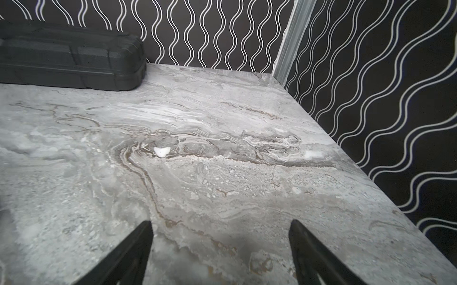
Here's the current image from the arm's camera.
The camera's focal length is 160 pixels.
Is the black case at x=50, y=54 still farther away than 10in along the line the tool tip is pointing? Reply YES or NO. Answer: NO
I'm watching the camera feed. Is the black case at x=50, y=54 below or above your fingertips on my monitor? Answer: The black case at x=50, y=54 appears above the fingertips in the picture.
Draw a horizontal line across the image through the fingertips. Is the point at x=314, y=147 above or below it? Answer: The point at x=314, y=147 appears above the fingertips in the image.
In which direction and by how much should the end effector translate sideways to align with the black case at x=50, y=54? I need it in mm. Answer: It's 264mm to the left.
